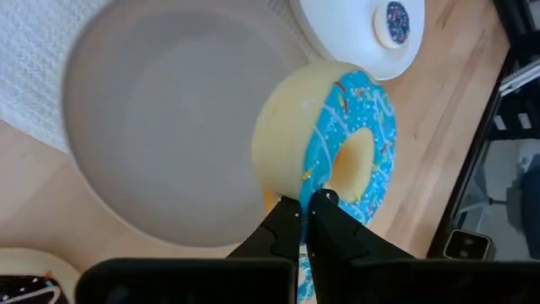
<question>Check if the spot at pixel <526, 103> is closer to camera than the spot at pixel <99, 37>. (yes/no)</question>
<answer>No</answer>
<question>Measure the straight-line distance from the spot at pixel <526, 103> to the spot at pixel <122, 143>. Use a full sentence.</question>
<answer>The spot at pixel <526, 103> and the spot at pixel <122, 143> sit about 0.764 m from each other.</answer>
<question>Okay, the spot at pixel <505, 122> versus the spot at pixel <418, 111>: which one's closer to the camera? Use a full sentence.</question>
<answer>Between the spot at pixel <505, 122> and the spot at pixel <418, 111>, the one closer to the camera is the spot at pixel <418, 111>.</answer>
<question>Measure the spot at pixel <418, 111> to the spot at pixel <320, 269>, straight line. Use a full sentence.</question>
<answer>The vector from the spot at pixel <418, 111> to the spot at pixel <320, 269> has a length of 0.343 m.</answer>
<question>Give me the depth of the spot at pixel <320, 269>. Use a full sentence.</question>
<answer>In camera coordinates, the spot at pixel <320, 269> has a depth of 0.078 m.</answer>
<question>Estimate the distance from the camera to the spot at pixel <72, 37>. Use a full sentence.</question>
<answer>From the look of it, the spot at pixel <72, 37> is 0.165 m from the camera.</answer>
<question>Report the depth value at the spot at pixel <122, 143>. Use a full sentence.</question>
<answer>Relative to the camera, the spot at pixel <122, 143> sits at a depth of 0.174 m.</answer>
